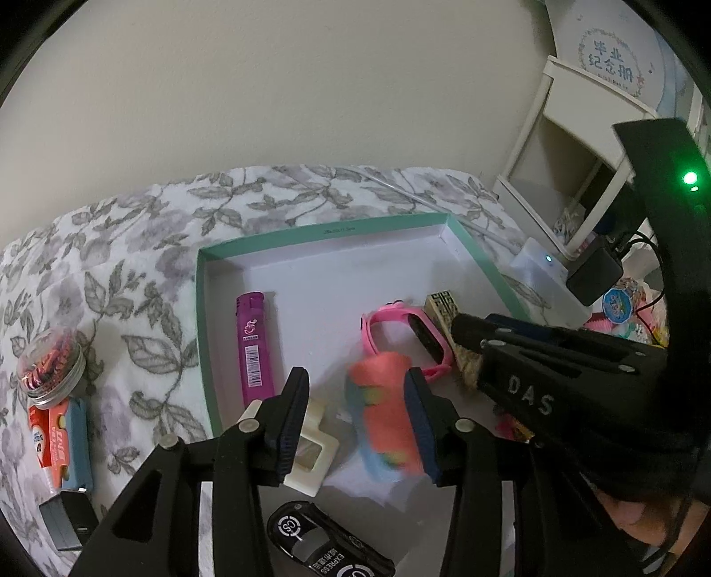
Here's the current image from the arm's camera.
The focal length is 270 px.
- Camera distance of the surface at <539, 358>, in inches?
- Around 3.0 inches
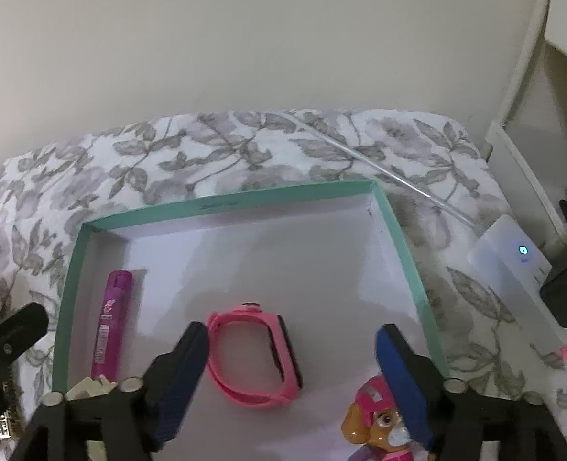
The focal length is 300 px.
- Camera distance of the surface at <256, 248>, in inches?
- Around 8.0 inches
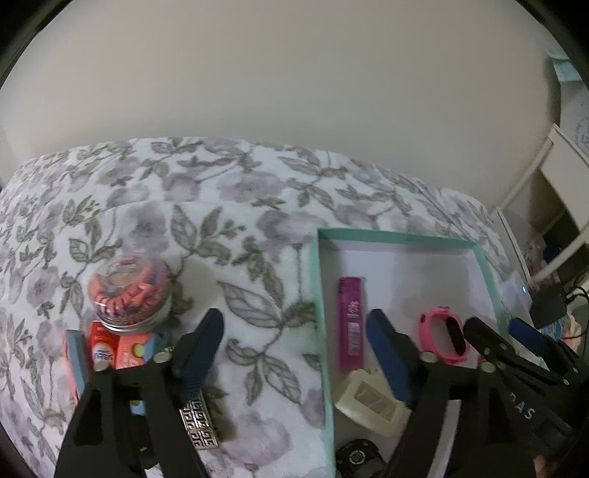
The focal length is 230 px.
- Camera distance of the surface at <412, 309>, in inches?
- Around 7.5 inches
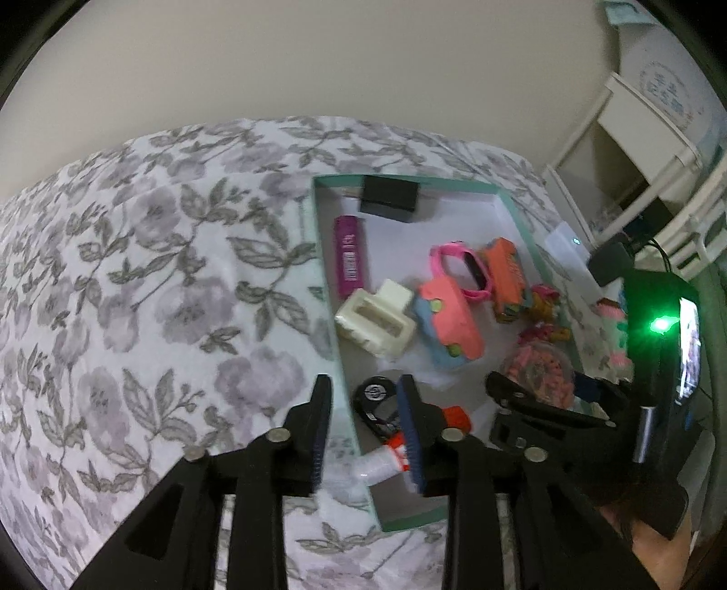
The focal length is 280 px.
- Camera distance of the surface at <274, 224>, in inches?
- Around 9.4 inches
